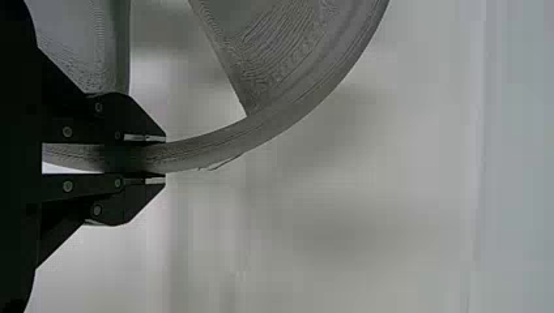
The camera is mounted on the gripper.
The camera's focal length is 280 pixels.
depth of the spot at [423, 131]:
32.7 cm
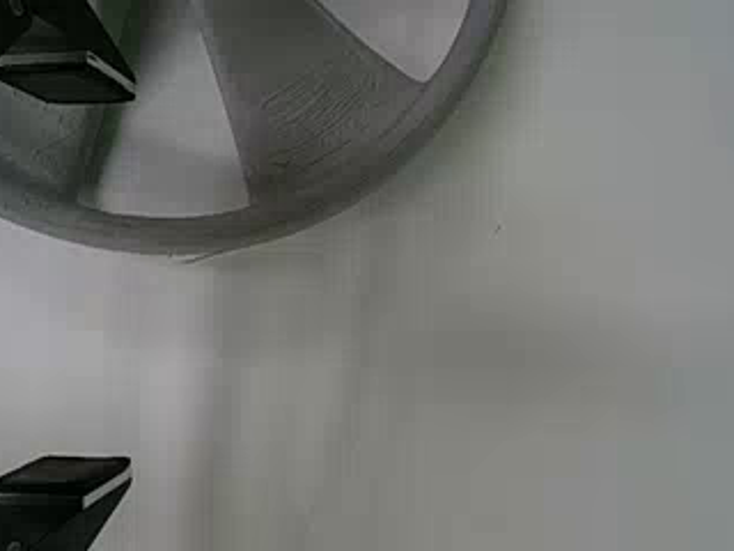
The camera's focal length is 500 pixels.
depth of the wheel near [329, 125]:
22.6 cm
